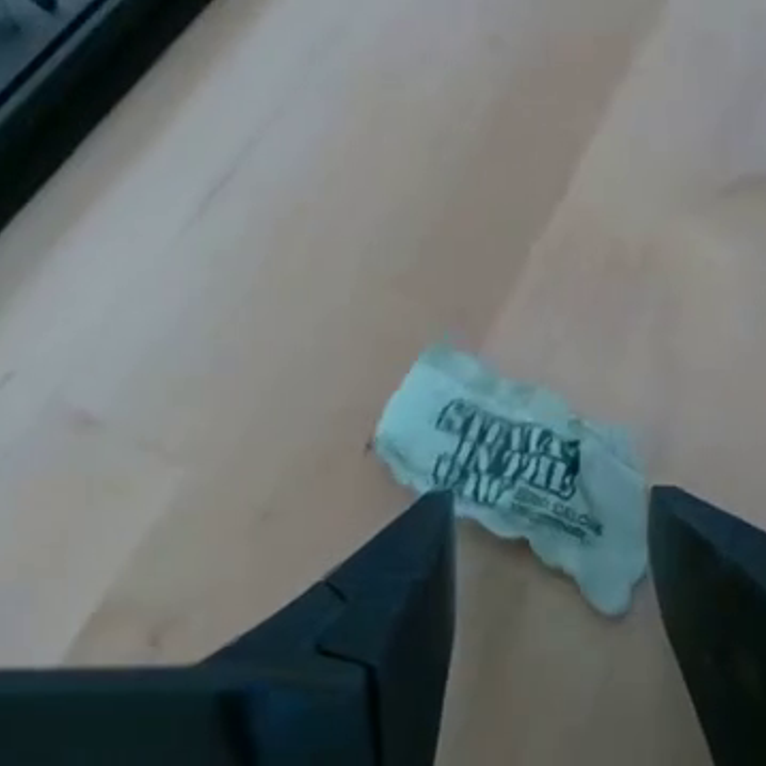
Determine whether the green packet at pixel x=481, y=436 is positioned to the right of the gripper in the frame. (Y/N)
N
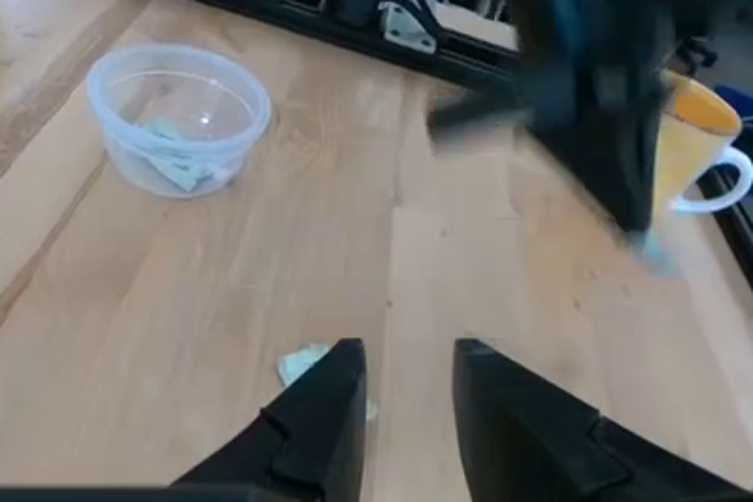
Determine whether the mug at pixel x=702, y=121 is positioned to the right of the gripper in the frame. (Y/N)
Y
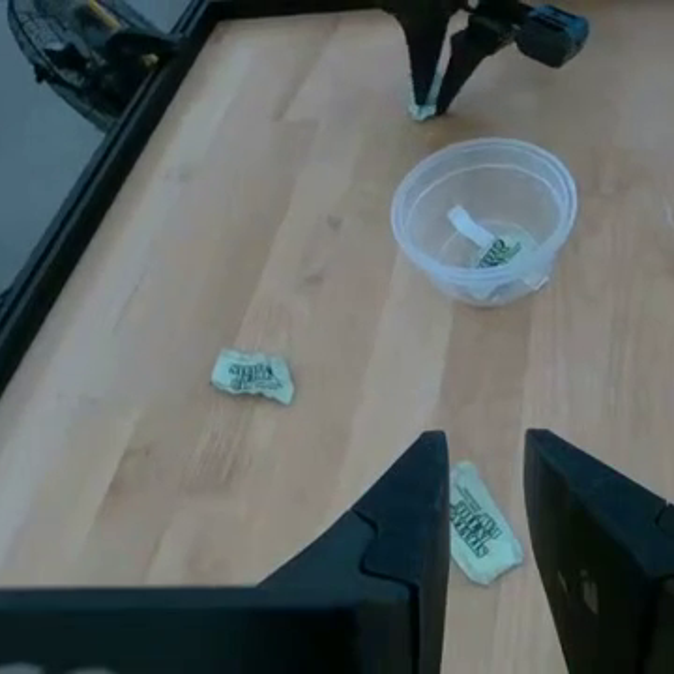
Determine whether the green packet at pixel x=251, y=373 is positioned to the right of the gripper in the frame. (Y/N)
N
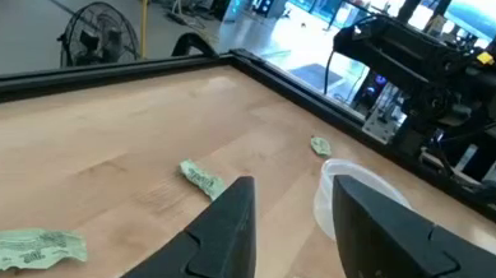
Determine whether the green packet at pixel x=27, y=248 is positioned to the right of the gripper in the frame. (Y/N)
N
